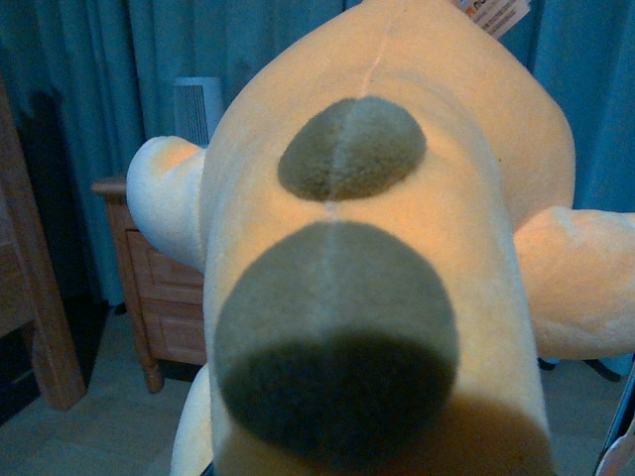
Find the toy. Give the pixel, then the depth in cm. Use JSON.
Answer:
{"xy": [377, 248], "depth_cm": 7.7}

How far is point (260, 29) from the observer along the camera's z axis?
0.91 metres

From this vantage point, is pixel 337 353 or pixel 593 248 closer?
pixel 337 353

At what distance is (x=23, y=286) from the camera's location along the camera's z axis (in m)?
0.80

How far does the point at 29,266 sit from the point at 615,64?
1.26 metres

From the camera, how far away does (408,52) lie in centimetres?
10.1

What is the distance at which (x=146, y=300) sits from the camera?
89.4 cm

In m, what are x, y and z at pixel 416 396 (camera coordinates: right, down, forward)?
(0.017, 0.026, 0.068)

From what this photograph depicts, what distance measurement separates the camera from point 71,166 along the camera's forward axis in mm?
1139

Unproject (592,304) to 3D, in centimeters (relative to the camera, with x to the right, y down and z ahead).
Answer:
(7.0, 1.6, 9.9)

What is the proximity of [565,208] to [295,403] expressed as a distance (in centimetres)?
9.2

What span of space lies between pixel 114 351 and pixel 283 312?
118.4 cm

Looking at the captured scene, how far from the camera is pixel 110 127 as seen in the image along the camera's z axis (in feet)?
3.51

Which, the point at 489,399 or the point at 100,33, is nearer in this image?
the point at 489,399

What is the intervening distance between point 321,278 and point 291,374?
1.8 cm

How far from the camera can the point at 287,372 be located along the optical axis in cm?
6.9

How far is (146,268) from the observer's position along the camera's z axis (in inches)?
33.89

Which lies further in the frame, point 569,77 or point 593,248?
point 569,77
